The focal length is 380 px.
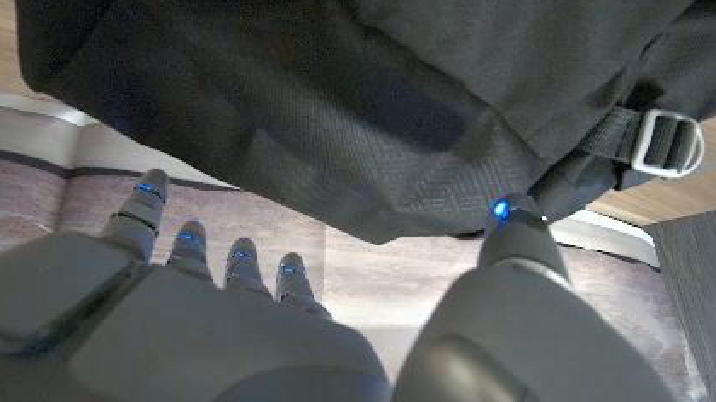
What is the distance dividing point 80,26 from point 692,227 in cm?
209.0

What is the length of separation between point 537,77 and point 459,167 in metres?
0.043

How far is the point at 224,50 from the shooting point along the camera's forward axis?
0.125 meters

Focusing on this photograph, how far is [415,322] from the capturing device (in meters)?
0.417

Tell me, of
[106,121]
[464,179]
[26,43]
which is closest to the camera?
[26,43]

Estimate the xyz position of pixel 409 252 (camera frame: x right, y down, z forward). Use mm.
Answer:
(54, 53, 426)

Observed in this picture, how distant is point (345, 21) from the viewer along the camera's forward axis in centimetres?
12.7

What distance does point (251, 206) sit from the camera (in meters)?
0.349

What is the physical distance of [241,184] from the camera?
177 millimetres

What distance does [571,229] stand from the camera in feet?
2.021

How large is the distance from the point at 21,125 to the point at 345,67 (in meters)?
0.299

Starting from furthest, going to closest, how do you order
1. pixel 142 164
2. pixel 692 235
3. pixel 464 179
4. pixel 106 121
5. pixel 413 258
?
pixel 692 235 > pixel 413 258 > pixel 142 164 > pixel 464 179 > pixel 106 121

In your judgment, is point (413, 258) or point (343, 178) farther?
point (413, 258)

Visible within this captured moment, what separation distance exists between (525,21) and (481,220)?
8.2cm

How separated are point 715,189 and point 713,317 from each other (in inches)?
53.66

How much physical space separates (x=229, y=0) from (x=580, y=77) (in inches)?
5.42

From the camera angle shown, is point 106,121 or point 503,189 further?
point 503,189

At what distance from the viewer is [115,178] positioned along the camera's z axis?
291 millimetres

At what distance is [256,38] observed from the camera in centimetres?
12.5

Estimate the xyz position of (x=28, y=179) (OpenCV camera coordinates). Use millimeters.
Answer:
(-256, -15, 265)

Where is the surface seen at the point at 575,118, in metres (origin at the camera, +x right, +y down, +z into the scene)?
(0.093, -0.033, 0.177)

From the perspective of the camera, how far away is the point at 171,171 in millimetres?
313

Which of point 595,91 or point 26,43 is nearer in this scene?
point 26,43
